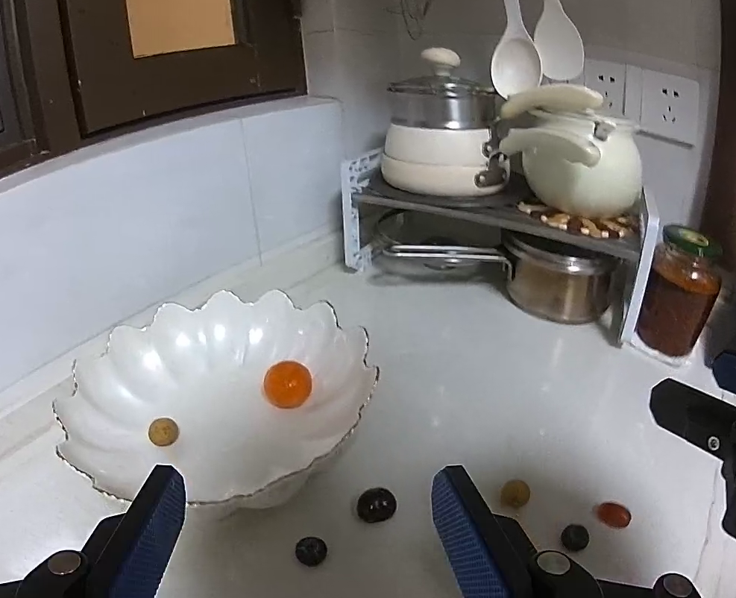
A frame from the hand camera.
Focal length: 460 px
quick check: the jar at (679, 296) or the small tan fruit at (162, 432) closer to cam? Answer: The small tan fruit.
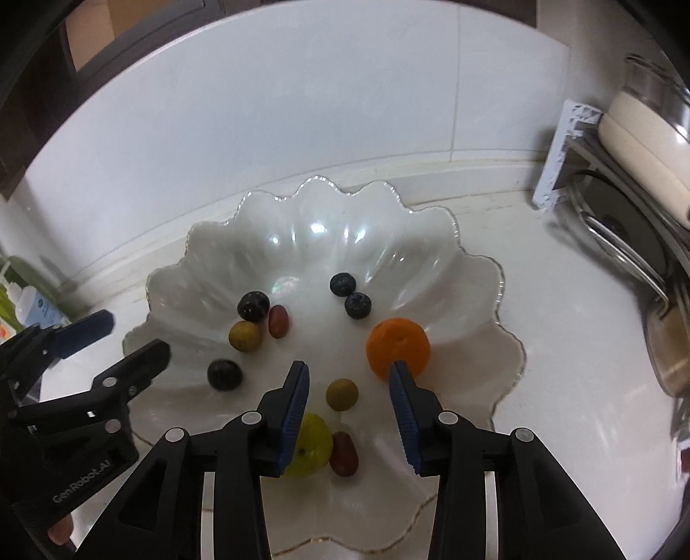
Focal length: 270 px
quick check: the brown longan at (342, 393) or the yellow-brown fruit at (244, 336) closer to cam? Answer: The brown longan.
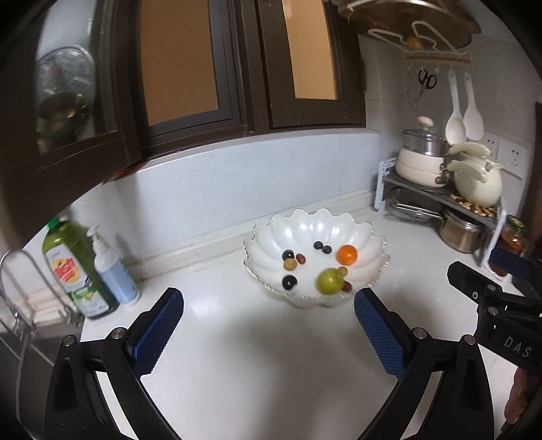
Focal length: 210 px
quick check: the spot at pixel (246, 71) or the desk at (237, 355) closer to cam? Answer: The desk at (237, 355).
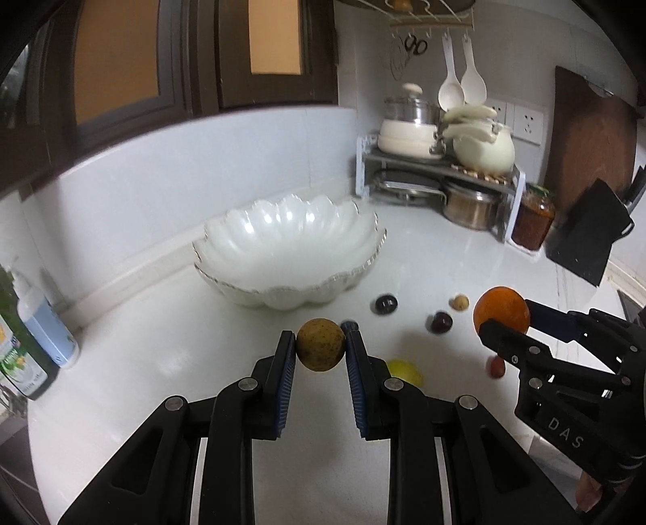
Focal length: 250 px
quick check: the spot at pixel (292, 96) or the brown fruit at (321, 343) closer to cam? Answer: The brown fruit at (321, 343).
